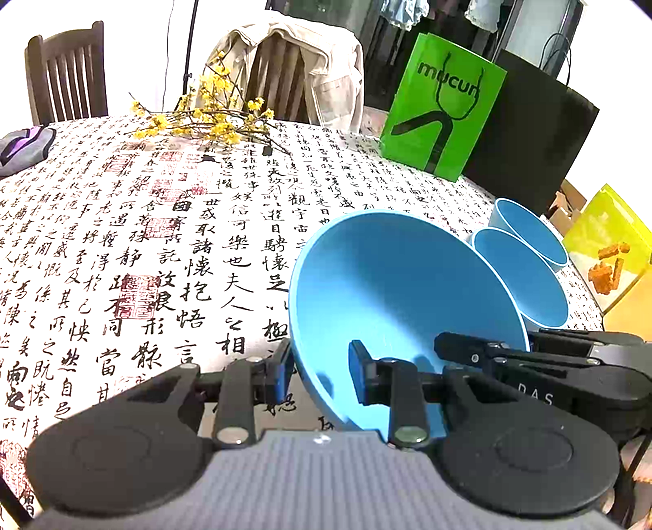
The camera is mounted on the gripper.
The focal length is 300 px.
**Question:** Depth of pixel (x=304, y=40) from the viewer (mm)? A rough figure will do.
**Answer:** 912mm

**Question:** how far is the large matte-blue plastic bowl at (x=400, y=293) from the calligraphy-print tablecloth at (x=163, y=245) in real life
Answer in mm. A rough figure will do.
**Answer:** 236mm

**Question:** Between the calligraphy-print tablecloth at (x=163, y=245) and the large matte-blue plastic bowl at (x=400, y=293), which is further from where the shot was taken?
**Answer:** The calligraphy-print tablecloth

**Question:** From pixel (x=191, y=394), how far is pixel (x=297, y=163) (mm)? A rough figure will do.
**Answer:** 450mm

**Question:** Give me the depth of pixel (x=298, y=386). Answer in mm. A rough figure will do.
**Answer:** 225mm

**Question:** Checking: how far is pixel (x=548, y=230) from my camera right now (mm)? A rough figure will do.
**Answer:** 416mm

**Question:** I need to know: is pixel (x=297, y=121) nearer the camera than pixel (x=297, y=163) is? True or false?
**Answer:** False

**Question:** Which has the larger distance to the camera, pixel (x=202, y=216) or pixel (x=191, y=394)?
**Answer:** Pixel (x=202, y=216)

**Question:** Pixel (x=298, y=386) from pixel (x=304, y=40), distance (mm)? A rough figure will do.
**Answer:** 1187mm

